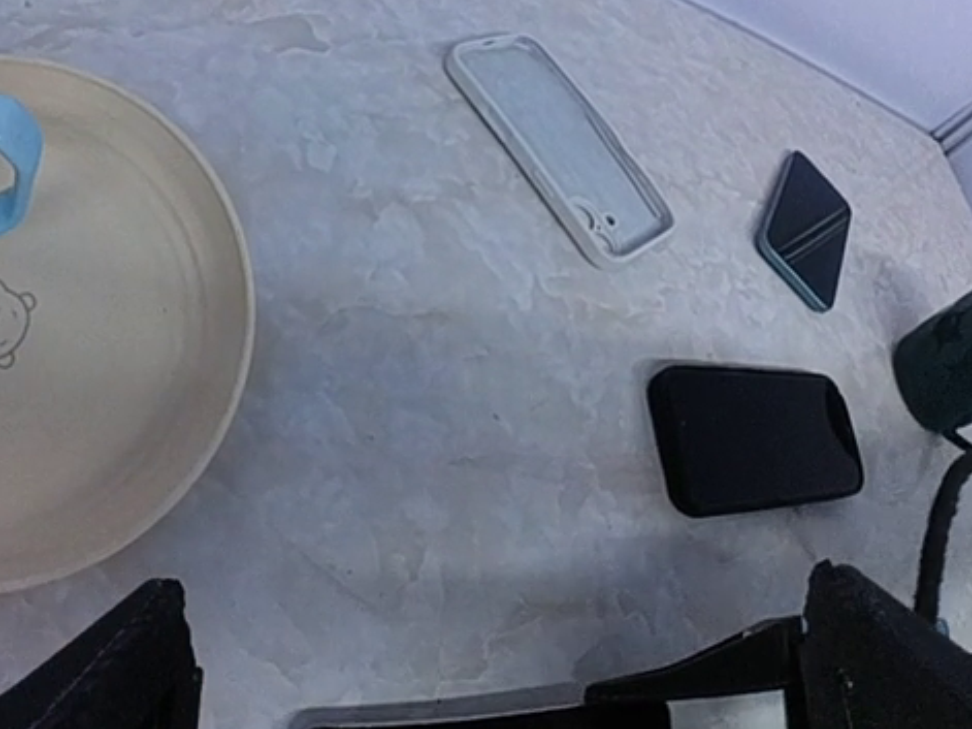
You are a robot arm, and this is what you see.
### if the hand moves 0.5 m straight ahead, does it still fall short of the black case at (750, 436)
no

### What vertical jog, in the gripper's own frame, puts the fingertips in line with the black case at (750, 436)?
Down by 0.147 m.

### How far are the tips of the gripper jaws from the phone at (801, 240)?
Approximately 0.437 m.

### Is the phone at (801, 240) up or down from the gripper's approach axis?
Down.

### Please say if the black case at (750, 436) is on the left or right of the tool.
Right.

